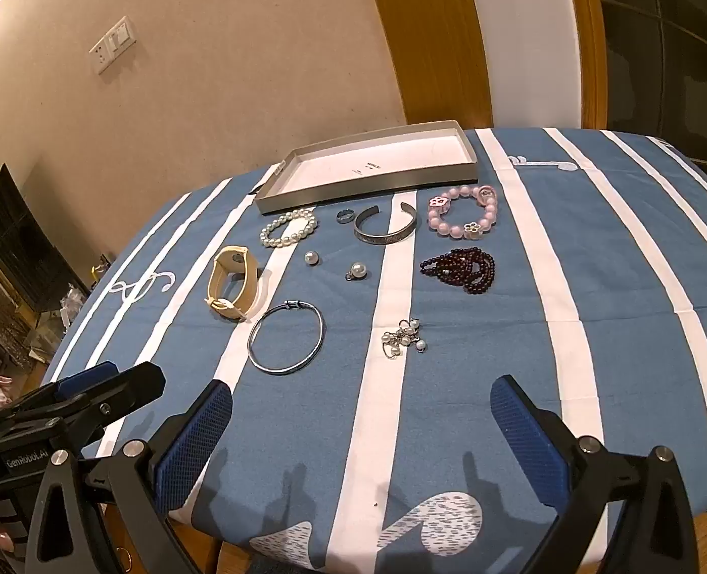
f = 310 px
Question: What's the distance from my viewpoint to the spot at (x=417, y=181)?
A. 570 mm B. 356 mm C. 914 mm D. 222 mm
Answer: B.

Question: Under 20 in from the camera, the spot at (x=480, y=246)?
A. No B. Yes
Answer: B.

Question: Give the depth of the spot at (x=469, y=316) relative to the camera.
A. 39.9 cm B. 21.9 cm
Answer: B.

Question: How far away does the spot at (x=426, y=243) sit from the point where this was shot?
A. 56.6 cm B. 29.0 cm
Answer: B.

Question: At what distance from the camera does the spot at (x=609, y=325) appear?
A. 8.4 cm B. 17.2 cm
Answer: B.

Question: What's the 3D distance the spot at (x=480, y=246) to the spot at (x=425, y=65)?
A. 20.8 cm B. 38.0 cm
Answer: B.

